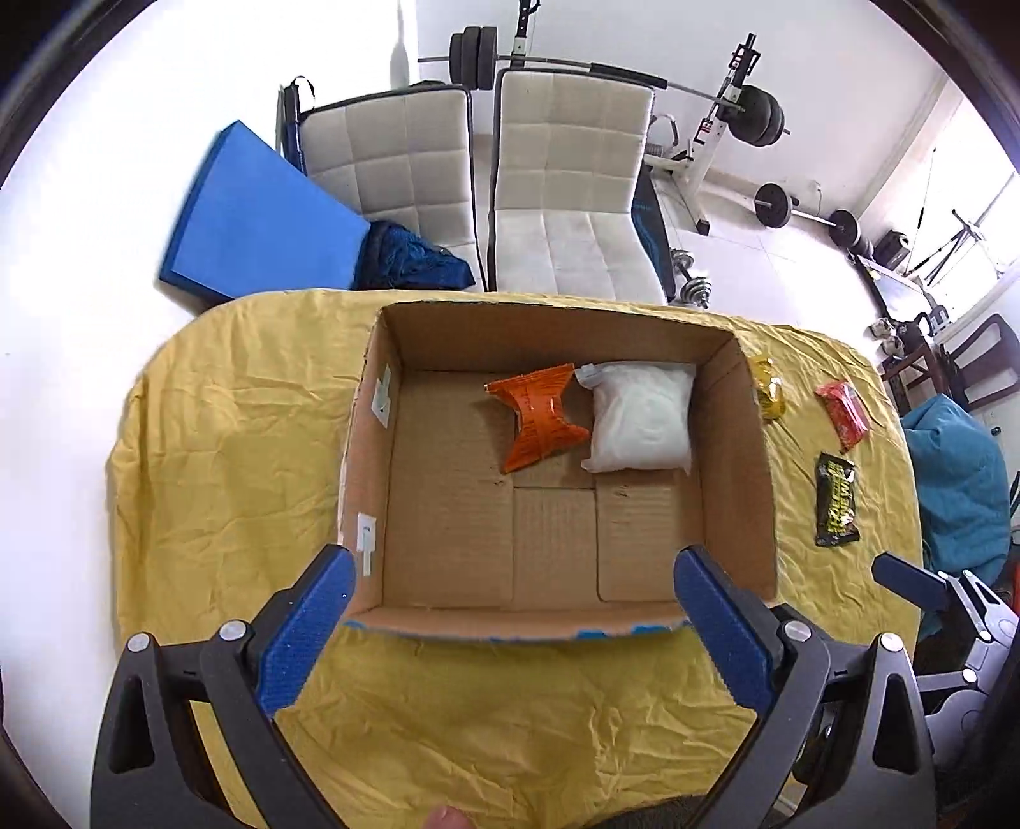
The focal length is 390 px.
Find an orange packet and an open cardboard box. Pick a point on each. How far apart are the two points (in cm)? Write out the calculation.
Orange packet: pixel (539, 418), depth ≈ 33.9 cm
Open cardboard box: pixel (740, 447), depth ≈ 31.9 cm
Offset across the image ≈ 18.9 cm
Depth offset = 33.9 - 31.9 = 2.0 cm
Distance = sqrt(offset across the image^2 + depth offset^2) = sqrt(18.9^2 + 2.0^2) = 19.0 cm
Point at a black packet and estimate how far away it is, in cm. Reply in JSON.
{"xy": [837, 501], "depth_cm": 37.8}
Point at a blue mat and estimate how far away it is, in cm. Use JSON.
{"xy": [255, 217], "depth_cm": 45.6}
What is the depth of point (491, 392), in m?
0.368
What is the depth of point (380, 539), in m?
0.329
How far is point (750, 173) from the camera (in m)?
1.692
